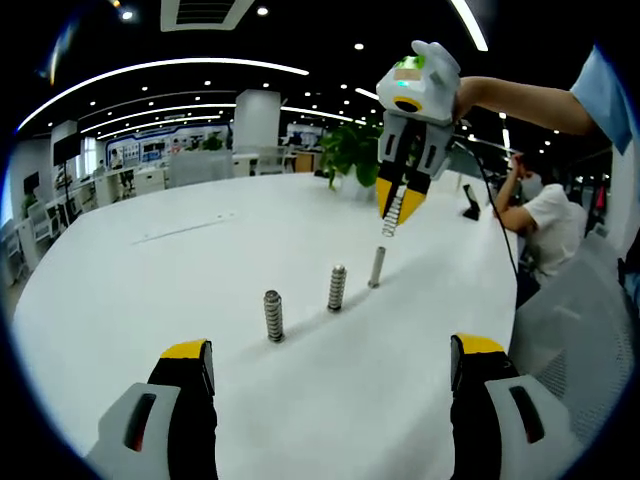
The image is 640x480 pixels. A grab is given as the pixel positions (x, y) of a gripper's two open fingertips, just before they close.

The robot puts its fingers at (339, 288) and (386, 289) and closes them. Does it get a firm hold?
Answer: No

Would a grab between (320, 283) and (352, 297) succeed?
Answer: Yes

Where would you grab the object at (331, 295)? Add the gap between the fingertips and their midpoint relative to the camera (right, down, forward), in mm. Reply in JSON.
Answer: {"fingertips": [[330, 277], [344, 303]], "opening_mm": 48, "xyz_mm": [9, 53, 236]}

